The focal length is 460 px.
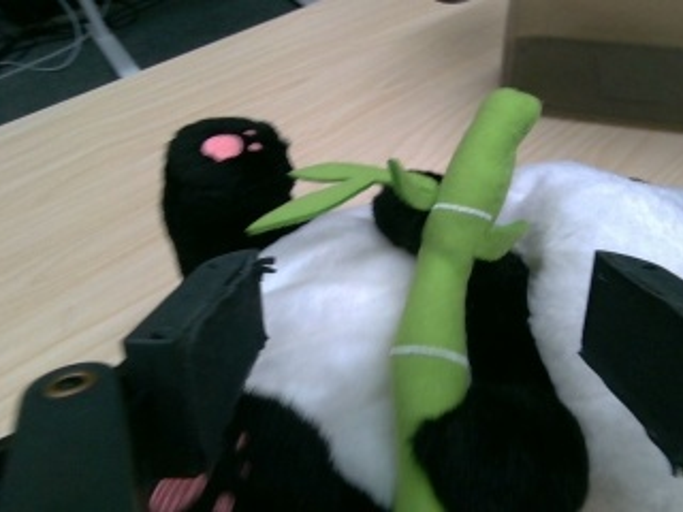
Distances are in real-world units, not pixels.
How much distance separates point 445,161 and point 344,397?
23.8cm

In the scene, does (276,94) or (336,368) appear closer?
(336,368)

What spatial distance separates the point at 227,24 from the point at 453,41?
1.71 m

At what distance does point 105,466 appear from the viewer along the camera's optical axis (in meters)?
0.05

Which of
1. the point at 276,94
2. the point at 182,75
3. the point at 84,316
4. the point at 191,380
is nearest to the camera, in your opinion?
the point at 191,380

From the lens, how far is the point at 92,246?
298mm

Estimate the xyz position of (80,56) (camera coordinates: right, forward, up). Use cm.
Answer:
(-94.3, 176.4, 72.5)

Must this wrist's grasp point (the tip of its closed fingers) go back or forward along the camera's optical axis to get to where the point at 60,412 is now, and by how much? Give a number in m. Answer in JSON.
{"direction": "back", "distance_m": 0.053}

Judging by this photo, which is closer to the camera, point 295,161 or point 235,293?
point 235,293

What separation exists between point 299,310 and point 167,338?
0.06 meters

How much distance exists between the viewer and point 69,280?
11.14 inches

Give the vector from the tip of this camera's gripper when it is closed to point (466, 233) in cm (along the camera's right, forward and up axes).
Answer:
(1.2, 0.6, 1.3)

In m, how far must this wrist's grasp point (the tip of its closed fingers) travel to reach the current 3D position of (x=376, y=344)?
0.02

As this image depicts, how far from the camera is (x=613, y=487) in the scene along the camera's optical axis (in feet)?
0.34

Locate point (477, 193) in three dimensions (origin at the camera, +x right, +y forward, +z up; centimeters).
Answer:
(3.6, 12.1, 1.7)

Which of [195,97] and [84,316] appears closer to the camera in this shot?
[84,316]

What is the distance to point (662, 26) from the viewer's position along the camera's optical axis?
0.26 meters

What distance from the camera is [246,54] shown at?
0.43 metres

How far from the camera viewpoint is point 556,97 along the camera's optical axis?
322 millimetres

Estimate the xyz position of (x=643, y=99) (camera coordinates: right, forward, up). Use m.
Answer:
(0.211, 0.303, 0.110)

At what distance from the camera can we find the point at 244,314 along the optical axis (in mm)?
86

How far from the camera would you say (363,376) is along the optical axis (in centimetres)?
11.4

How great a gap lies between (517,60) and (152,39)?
73.16 inches

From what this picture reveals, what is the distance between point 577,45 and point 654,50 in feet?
0.15

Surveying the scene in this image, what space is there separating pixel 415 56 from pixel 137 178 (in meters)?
0.25

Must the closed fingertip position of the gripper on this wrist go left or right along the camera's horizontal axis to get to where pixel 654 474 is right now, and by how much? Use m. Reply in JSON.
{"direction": "right", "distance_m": 0.049}

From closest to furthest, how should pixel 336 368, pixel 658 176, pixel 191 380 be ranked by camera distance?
pixel 191 380 < pixel 336 368 < pixel 658 176
